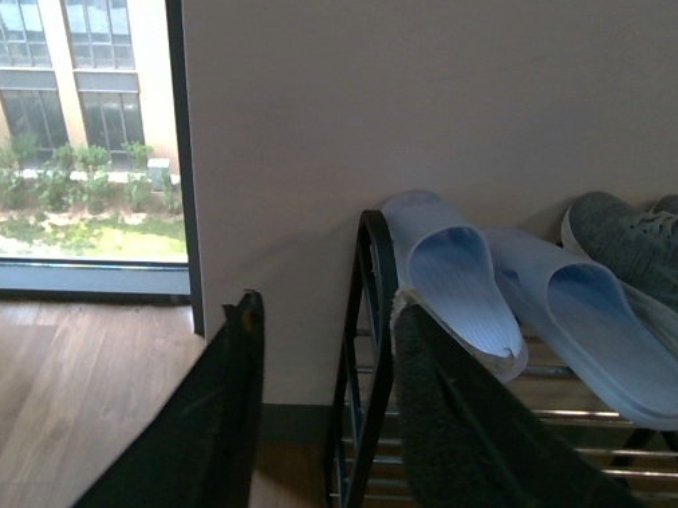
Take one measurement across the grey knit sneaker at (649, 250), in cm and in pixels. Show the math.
Physical size ≈ 7.8 cm
Edges: (629, 283), (672, 215)
Apparent size = √((672 − 629)² + (283 − 215)²) = 80 px
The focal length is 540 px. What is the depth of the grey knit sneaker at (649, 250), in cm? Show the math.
Depth = focal length × physical size ÷ apparent size = 540 × 7.8 ÷ 80 = 52.6 cm
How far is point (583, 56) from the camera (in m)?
0.51
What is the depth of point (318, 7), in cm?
48.3
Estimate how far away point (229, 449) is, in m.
0.07
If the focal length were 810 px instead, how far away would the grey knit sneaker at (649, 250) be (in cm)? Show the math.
Depth = focal length × physical size ÷ apparent size = 810 × 7.8 ÷ 80 = 79.0 cm
